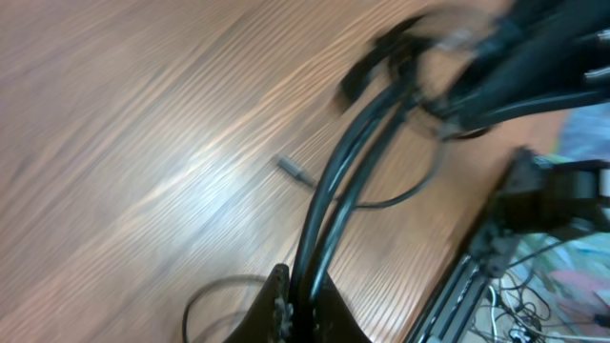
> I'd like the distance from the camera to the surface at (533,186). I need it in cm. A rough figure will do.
It's 52 cm away.
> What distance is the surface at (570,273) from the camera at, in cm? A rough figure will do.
Its depth is about 129 cm.
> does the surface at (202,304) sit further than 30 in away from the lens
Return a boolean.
false
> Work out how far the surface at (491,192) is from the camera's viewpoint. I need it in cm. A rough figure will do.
Roughly 52 cm.
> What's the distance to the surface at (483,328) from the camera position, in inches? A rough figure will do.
Approximately 56 in.
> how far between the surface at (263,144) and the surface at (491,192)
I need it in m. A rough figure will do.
Around 0.39 m, point to point.
